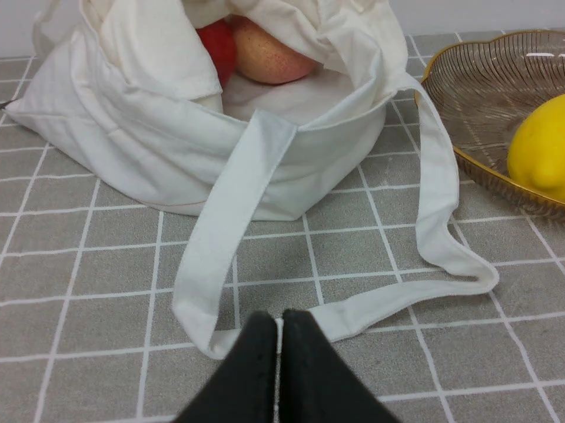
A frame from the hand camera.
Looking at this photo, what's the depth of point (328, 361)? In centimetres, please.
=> It's 9.1 centimetres away.
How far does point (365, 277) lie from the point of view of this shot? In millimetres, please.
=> Roughly 313 millimetres from the viewpoint.
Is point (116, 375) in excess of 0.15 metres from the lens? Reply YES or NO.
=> YES.
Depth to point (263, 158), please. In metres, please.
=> The depth is 0.259 metres.
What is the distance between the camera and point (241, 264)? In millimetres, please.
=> Maybe 321 millimetres.
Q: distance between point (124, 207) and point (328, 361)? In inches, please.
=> approx 11.7 inches
